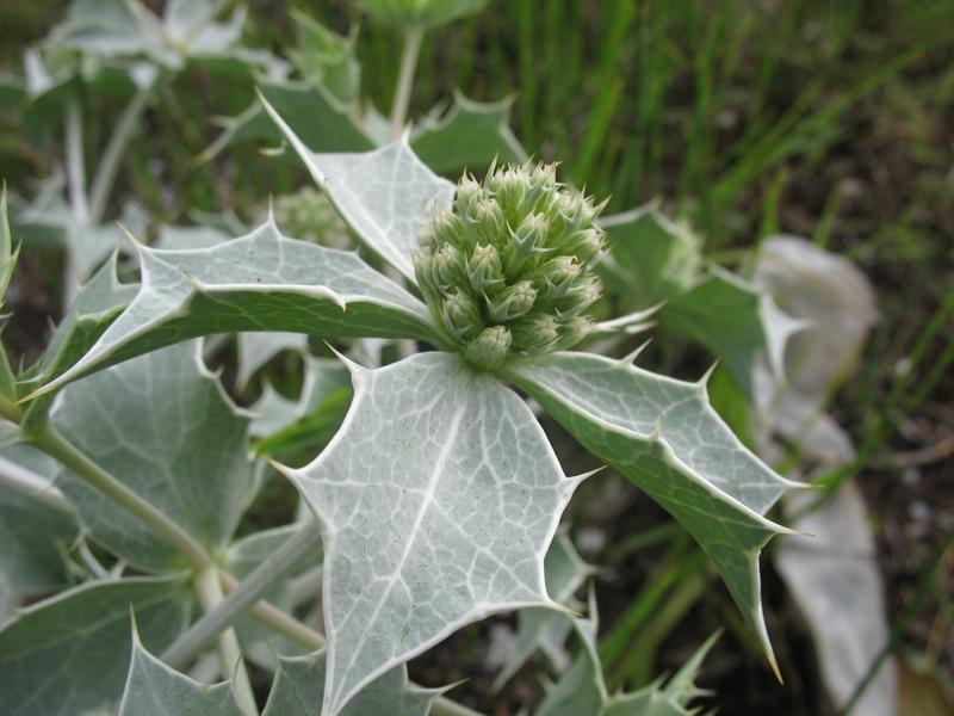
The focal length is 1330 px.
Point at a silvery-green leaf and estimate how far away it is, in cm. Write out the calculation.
Position in the image: (253, 297)
Edge pixels: (35, 394), (414, 297)
Span in the image = √((414 - 35)² + (394 - 297)²) = 391 px
Actual span ≈ 3.6 cm
Distance = focal length · actual span / span in the image = 1330 · 3.6 / 391 = 12.2 cm
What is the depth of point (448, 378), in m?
0.128
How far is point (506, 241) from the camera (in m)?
0.127
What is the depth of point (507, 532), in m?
0.116
